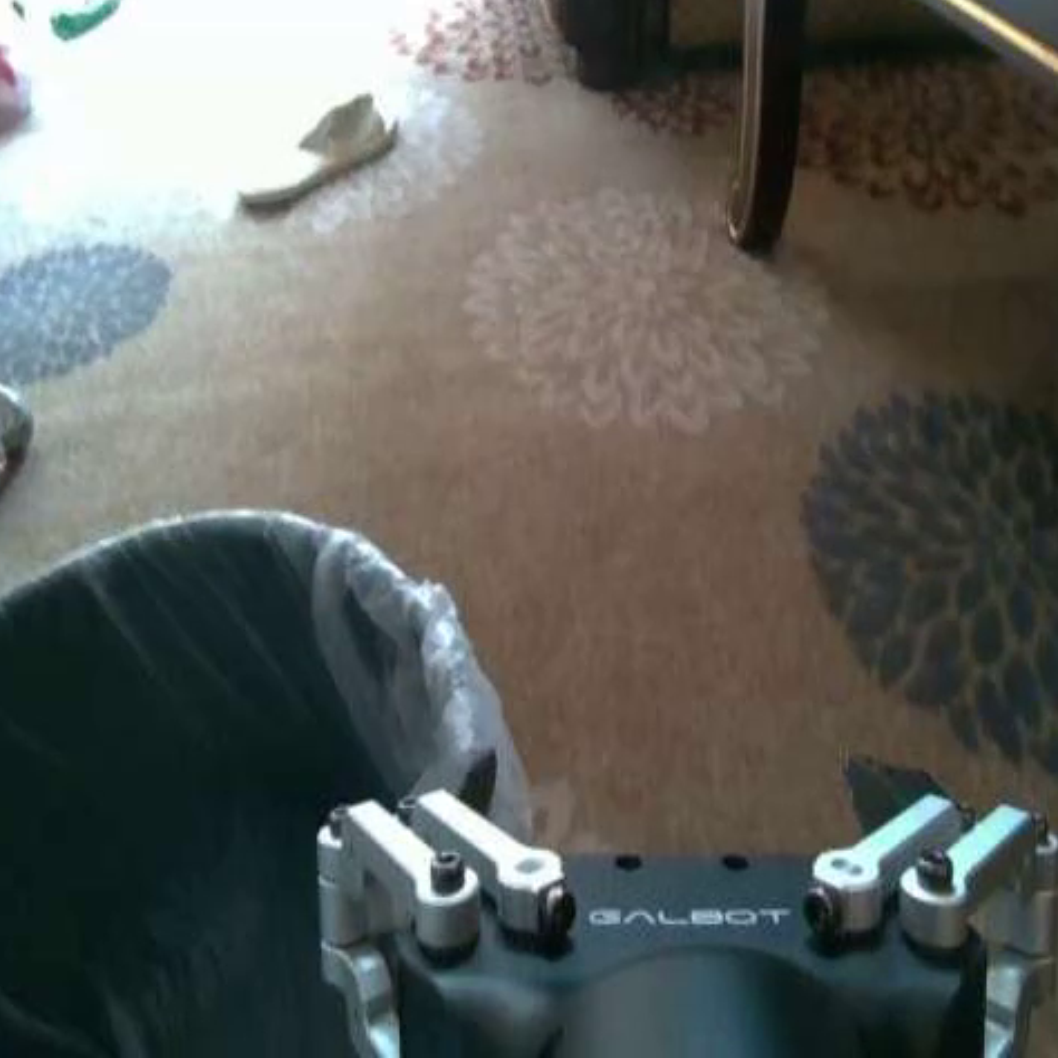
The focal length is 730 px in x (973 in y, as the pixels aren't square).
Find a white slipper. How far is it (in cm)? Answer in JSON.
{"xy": [349, 137], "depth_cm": 107.4}
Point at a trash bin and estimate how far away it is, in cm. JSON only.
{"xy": [137, 735], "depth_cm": 26.7}
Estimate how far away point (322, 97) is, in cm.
123.2
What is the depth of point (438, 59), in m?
1.350
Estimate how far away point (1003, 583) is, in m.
0.600
